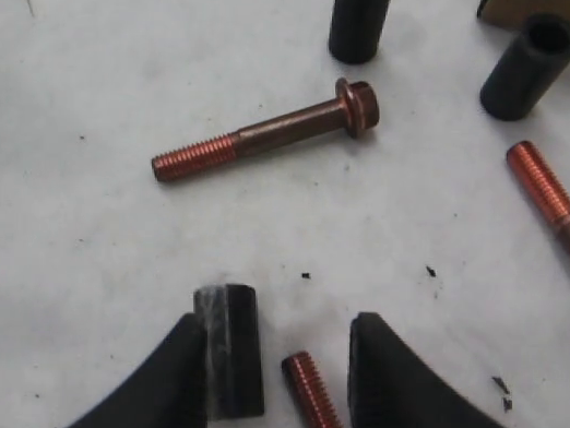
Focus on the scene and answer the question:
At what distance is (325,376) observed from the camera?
0.150 metres

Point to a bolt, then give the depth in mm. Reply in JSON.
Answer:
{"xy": [313, 404], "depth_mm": 143}

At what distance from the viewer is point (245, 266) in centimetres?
15.9

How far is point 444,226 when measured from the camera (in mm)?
164

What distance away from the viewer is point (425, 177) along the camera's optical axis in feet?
0.557

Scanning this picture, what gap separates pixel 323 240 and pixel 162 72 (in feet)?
0.264

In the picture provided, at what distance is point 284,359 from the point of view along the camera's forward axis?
0.148 m

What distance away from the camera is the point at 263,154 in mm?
172

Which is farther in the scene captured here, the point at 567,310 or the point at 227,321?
the point at 567,310

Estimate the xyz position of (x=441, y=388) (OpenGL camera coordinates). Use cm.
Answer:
(2.5, -2.8, -8.5)

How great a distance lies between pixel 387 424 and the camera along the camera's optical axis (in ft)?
0.292

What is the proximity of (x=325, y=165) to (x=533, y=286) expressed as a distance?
7.2 centimetres

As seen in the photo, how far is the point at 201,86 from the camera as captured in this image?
179 millimetres

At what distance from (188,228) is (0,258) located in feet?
0.183

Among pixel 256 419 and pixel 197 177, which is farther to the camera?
pixel 197 177

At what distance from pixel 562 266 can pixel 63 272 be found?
0.488ft

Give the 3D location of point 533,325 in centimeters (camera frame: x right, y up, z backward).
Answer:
(7.2, -3.2, -15.5)

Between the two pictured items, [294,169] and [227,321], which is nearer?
[227,321]
